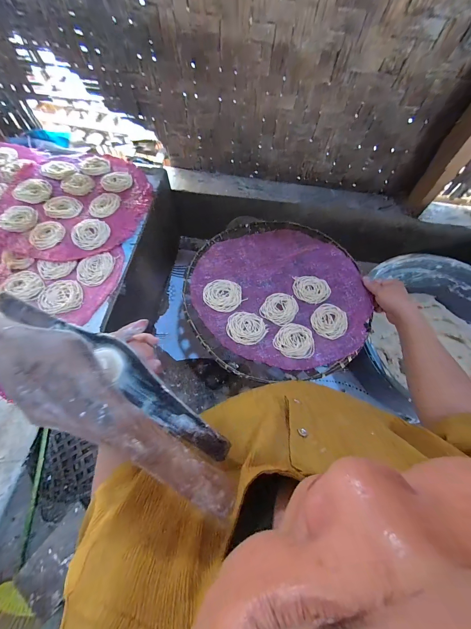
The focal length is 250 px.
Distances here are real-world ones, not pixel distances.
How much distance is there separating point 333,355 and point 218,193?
2.043 ft

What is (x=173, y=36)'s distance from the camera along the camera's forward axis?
0.57 meters

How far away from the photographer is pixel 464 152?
61.8cm

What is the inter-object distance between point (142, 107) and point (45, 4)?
9.76 inches

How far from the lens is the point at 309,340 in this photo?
1.564 ft

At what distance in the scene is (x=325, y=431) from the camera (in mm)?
289

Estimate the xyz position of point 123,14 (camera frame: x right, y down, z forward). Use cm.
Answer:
(-24.5, -66.0, 55.2)

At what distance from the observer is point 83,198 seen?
0.58 m

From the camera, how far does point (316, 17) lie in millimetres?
498

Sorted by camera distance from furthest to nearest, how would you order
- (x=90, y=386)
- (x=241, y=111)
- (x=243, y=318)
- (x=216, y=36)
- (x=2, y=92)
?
1. (x=2, y=92)
2. (x=241, y=111)
3. (x=216, y=36)
4. (x=243, y=318)
5. (x=90, y=386)

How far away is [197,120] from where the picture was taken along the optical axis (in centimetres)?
72.3

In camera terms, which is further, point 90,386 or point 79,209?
point 79,209

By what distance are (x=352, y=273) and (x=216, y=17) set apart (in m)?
0.60

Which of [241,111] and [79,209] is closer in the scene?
[79,209]

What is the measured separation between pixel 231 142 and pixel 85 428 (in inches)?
33.40

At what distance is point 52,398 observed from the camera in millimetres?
177

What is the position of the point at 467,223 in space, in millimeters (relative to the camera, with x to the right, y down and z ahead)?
(765, -301, 828)

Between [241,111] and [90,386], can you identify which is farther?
[241,111]

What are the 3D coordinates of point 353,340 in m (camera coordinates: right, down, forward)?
(0.222, 0.048, 0.472)

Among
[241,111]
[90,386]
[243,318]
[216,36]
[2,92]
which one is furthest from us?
[2,92]

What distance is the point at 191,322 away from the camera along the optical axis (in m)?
0.49

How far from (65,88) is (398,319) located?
1399 millimetres

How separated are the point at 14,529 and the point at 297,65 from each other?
1.99m
